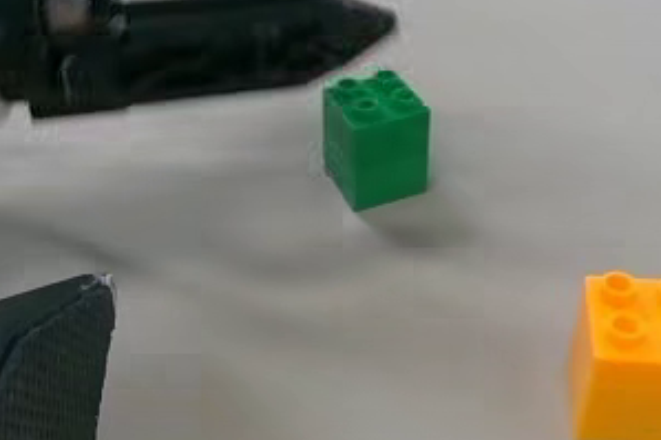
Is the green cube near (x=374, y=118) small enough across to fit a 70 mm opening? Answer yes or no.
Yes
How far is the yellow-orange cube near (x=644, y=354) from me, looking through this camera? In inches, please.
8.4 in
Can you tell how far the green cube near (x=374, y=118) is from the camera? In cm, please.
29.4 cm
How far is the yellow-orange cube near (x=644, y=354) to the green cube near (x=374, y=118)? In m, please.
0.122 m
